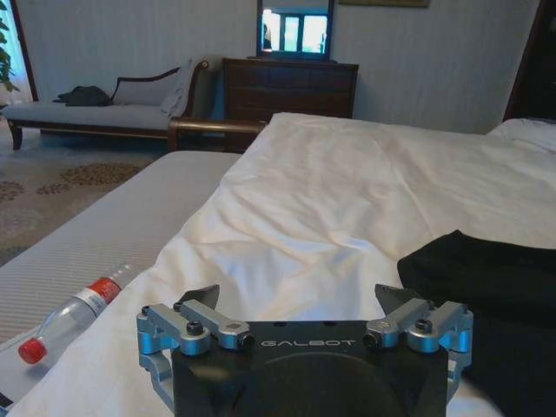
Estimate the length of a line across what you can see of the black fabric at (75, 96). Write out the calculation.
Actual size: about 46.4 cm
Opposite edges: (58, 96), (108, 96)
Size in the image = 108 - 58 = 50 px
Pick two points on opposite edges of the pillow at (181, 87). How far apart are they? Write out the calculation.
Actual size: about 45.3 cm
Opposite edges: (168, 114), (192, 67)
Size in the image = sqrt((192 - 168)^2 + (114 - 67)^2) = 53 px
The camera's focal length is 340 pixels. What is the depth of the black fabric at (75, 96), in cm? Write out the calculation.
Distance from the camera = focal length * actual size / size in the image = 340 * 46.4 / 50 = 315.5 cm
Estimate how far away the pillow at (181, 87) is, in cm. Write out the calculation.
Distance from the camera = focal length * actual size / size in the image = 340 * 45.3 / 53 = 290.6 cm
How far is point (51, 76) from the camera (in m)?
3.427
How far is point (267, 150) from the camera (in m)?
1.048
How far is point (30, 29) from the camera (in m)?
3.260
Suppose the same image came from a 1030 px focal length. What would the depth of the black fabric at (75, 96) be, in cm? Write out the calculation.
Distance from the camera = focal length * actual size / size in the image = 1030 * 46.4 / 50 = 955.8 cm
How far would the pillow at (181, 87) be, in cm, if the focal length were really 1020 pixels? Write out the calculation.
Distance from the camera = focal length * actual size / size in the image = 1020 * 45.3 / 53 = 871.8 cm
